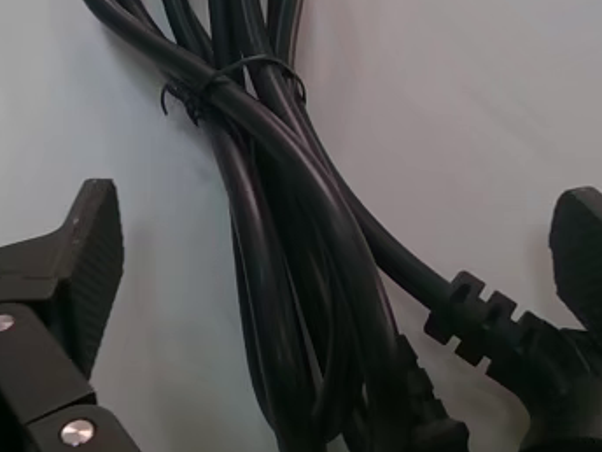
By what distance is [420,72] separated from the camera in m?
0.18

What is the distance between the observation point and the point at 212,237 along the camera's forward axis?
0.17 m

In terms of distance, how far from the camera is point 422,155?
0.569 ft

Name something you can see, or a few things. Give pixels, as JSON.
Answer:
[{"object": "tied black power cable", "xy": [256, 216]}, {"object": "plug", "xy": [564, 417]}]

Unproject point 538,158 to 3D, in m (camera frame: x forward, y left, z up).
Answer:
(0.170, -0.053, 0.015)

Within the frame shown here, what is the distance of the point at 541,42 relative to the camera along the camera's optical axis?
7.02 inches

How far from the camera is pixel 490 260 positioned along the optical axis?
0.541 ft

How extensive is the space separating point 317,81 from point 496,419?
87 millimetres

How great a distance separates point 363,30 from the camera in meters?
0.19

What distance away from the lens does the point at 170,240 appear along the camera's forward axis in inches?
6.93

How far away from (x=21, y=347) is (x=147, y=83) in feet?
0.34

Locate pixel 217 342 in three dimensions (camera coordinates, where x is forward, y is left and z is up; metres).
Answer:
(0.167, 0.018, -0.025)

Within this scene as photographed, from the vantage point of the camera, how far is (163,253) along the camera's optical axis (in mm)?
175
